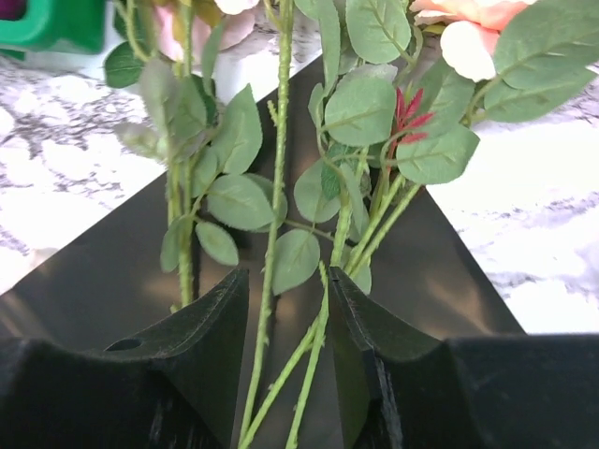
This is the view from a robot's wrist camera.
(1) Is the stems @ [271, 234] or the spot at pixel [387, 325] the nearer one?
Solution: The spot at pixel [387, 325].
